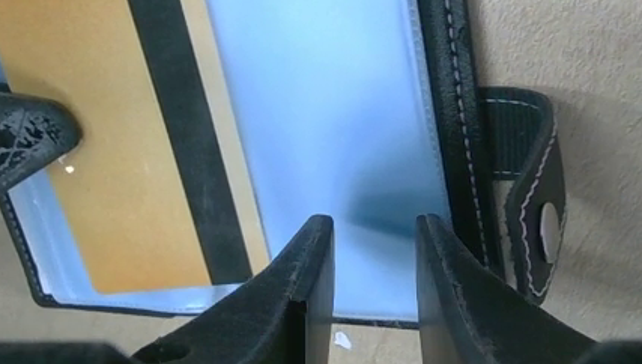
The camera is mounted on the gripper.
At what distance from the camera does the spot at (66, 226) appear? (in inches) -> Maybe 7.8 inches.
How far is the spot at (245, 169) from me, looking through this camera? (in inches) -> 6.5 inches or so.
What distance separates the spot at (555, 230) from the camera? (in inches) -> The camera is 4.9 inches from the spot at (555, 230).
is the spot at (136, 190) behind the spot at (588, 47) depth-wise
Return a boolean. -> True
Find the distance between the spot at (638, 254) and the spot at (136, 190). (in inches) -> Just about 5.0 inches.
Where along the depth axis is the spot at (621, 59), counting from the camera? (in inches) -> The camera is 4.8 inches from the spot at (621, 59).
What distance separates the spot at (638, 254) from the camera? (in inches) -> It's about 5.3 inches away.
